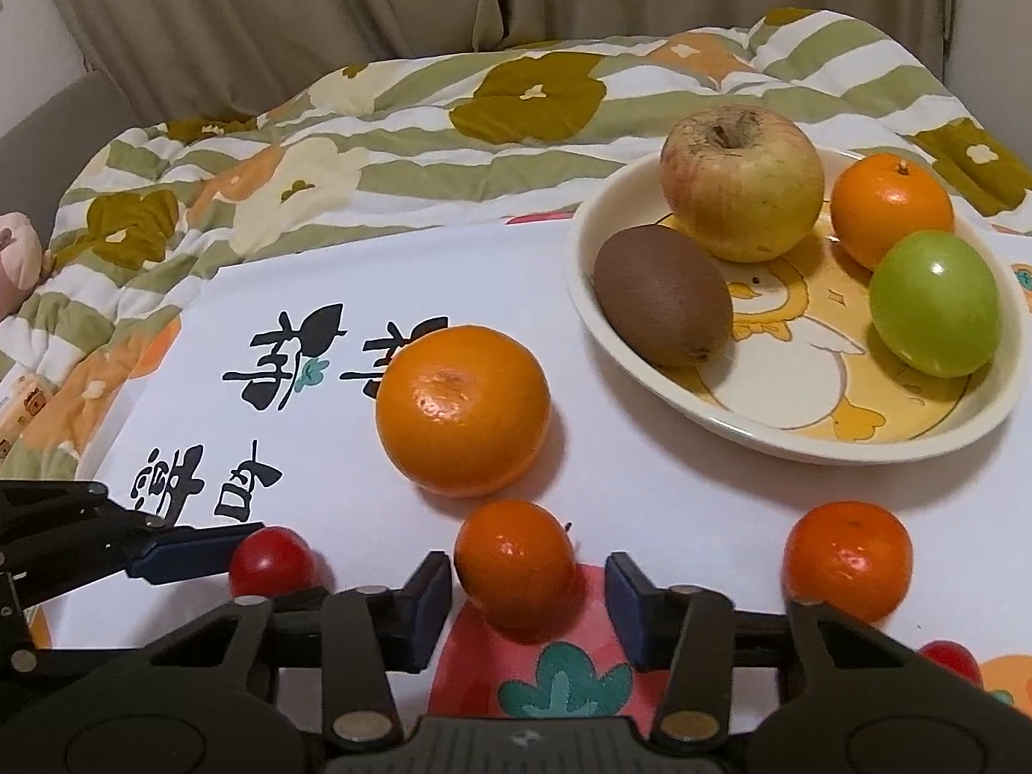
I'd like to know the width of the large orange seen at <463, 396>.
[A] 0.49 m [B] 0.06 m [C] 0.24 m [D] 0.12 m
B
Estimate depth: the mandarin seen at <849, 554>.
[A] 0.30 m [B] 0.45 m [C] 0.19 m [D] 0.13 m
D
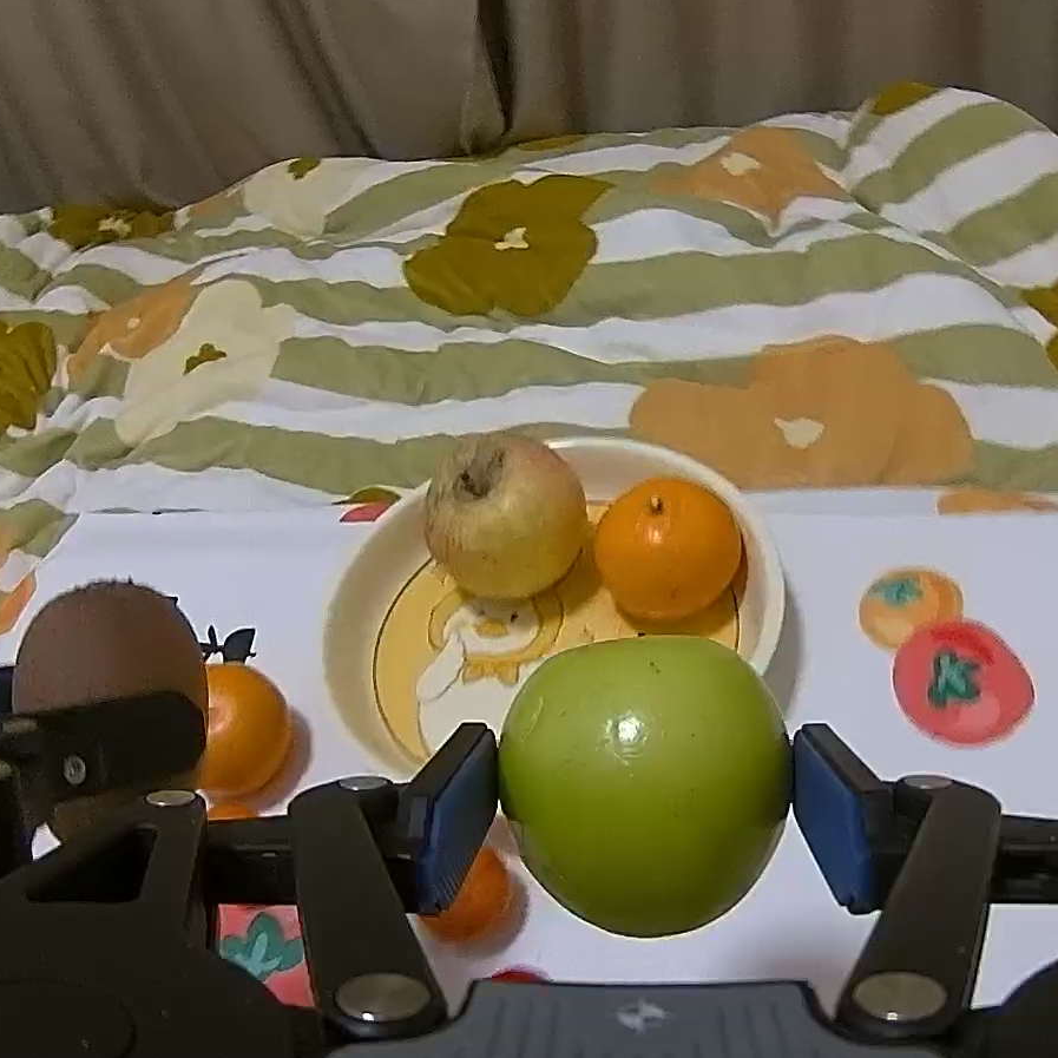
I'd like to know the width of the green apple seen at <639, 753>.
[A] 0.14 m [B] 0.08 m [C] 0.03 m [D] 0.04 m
D
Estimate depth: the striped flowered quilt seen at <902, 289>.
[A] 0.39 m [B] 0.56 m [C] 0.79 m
C
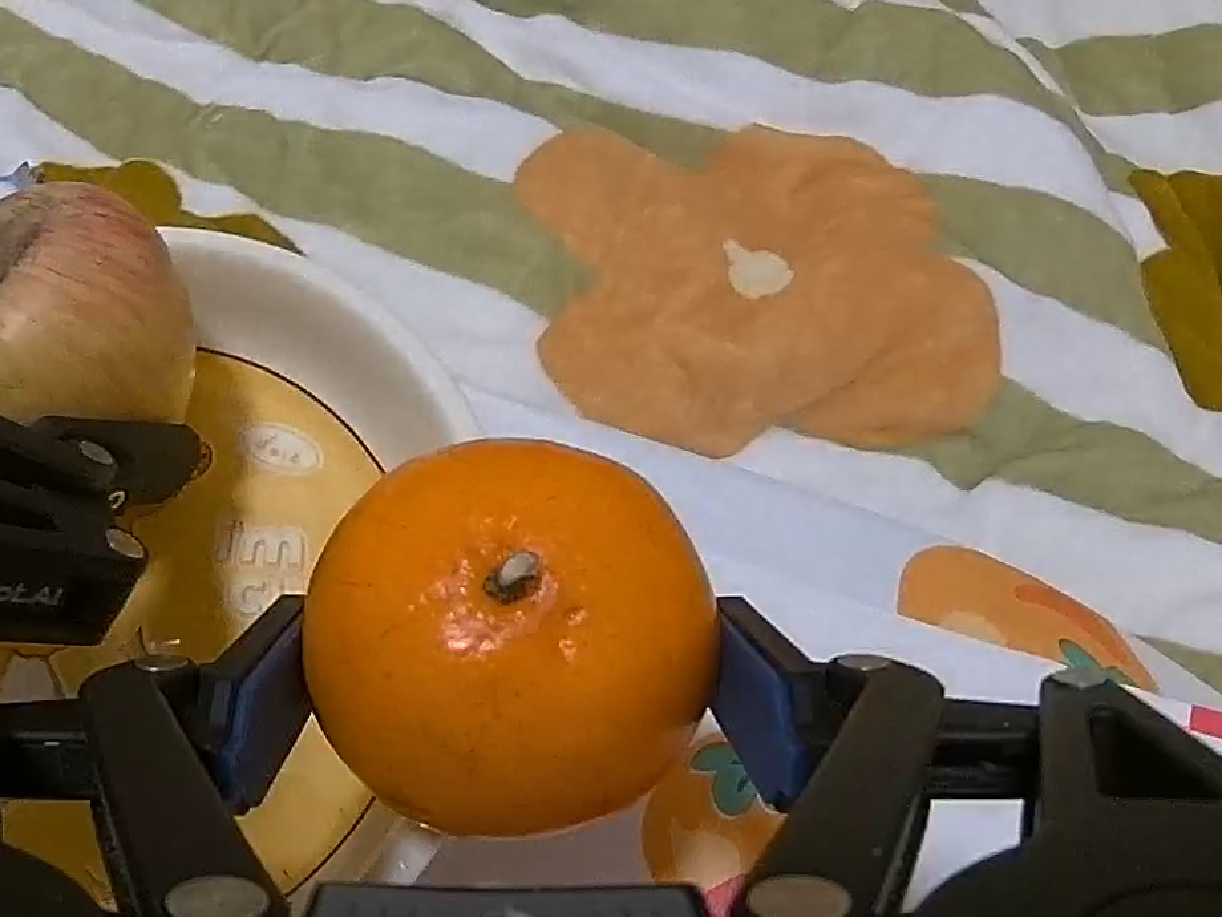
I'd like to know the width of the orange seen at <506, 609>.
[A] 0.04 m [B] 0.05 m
B
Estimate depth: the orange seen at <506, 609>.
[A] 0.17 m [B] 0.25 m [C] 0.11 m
C
